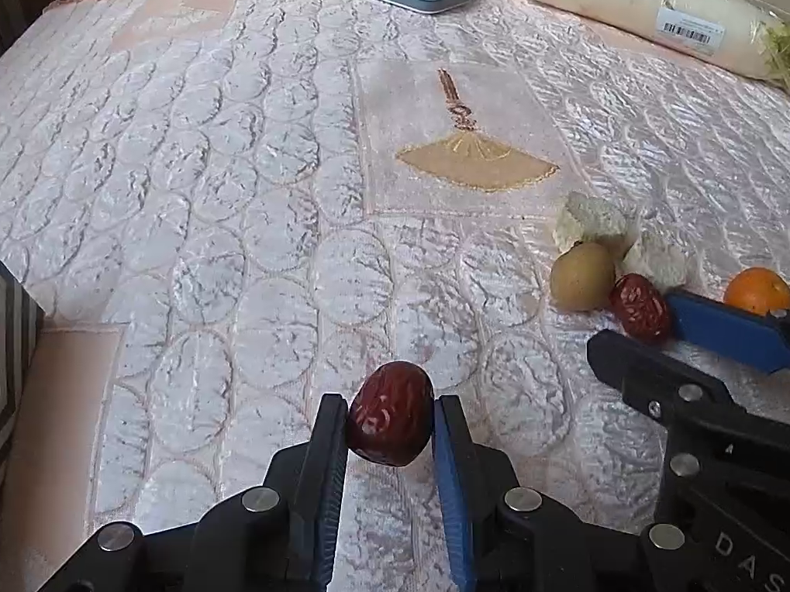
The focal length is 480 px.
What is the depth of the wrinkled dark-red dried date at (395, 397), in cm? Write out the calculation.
Real size ≈ 2.6 cm
Endpoints: (382, 464), (403, 361)
Size in the image = sqrt((403 - 382)^2 + (464 - 361)^2) = 105 px
Distance from the camera = focal length * real size / size in the image = 480 * 2.6 / 105 = 11.9 cm
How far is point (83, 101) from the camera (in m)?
0.248
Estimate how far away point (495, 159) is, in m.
0.214
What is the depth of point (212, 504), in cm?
12.7
